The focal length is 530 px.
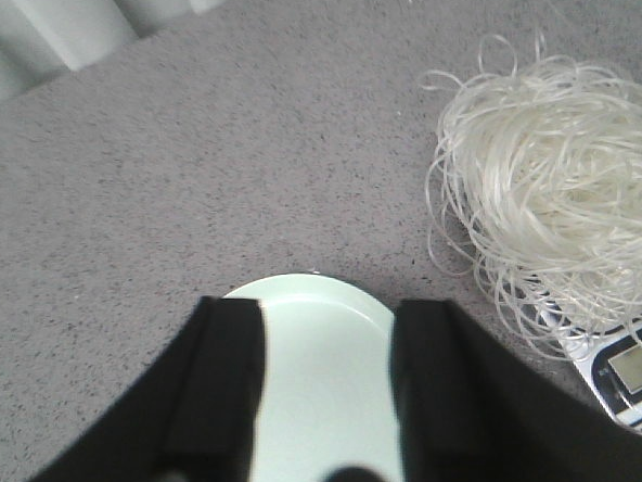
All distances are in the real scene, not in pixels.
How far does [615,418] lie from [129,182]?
15.09 inches

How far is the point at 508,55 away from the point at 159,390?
0.42 meters

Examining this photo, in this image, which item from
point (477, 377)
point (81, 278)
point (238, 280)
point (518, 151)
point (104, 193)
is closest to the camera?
point (477, 377)

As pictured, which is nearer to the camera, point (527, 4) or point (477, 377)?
point (477, 377)

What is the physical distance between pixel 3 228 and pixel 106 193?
0.297 ft

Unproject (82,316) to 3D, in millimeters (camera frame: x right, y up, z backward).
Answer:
(-177, -56, -406)

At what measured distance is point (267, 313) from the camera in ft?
1.23

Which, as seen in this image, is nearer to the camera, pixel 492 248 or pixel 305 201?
pixel 492 248

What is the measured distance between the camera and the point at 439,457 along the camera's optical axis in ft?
0.26

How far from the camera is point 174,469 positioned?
0.07 metres

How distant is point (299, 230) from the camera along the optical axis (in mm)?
400

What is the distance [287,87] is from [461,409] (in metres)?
0.41

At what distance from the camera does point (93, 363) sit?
0.39 metres

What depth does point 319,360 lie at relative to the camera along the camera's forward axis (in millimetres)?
357

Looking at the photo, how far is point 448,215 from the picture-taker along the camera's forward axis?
0.38 metres

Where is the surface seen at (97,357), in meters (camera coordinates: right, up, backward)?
(-0.160, -0.083, -0.392)

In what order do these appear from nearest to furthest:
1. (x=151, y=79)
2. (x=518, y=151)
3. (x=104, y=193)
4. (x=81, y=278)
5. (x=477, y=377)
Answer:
(x=477, y=377), (x=518, y=151), (x=81, y=278), (x=104, y=193), (x=151, y=79)

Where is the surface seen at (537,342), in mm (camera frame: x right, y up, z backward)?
(137, -64, -341)

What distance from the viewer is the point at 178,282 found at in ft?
1.32

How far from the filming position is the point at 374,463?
1.081 ft

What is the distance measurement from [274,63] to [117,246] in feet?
0.68

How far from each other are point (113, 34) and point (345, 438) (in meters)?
0.41

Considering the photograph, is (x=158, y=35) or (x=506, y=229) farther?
(x=158, y=35)
